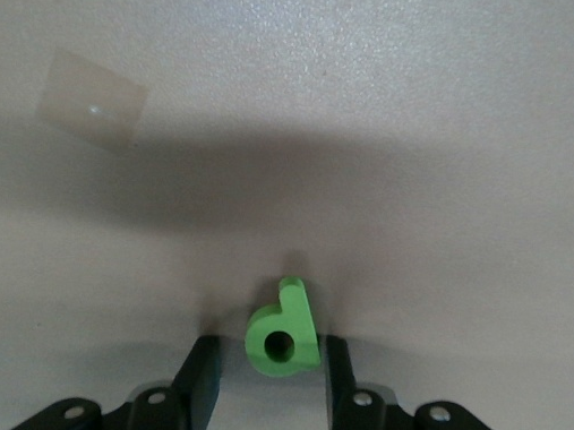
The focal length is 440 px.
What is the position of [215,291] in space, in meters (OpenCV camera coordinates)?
(-0.025, 0.027, 0.155)

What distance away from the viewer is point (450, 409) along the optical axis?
0.11 metres

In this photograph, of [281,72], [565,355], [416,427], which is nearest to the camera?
[416,427]

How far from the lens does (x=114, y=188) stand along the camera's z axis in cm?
14.7

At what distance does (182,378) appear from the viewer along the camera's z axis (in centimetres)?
12.9

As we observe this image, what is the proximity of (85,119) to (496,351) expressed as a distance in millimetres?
164

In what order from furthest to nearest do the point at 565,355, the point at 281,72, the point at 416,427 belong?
the point at 565,355 → the point at 281,72 → the point at 416,427

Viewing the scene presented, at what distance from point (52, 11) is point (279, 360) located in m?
0.13

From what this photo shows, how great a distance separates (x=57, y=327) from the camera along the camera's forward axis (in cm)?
15.9

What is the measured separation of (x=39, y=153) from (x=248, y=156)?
0.223 feet

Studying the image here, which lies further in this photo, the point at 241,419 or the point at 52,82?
the point at 241,419

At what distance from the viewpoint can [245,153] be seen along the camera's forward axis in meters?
0.14

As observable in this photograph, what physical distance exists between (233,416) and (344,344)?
5.4 centimetres

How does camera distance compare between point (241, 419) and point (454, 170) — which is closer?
point (454, 170)

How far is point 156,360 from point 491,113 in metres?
0.14

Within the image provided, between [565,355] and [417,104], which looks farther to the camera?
[565,355]

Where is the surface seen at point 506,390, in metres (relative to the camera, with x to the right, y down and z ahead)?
(0.083, 0.066, 0.162)

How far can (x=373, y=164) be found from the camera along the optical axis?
14.3cm

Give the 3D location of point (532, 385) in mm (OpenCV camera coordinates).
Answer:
(92, 64, 161)

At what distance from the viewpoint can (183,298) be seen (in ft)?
0.51

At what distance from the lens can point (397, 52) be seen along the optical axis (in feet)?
0.44

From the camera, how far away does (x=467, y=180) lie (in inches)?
5.65

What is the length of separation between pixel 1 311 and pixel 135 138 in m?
0.08
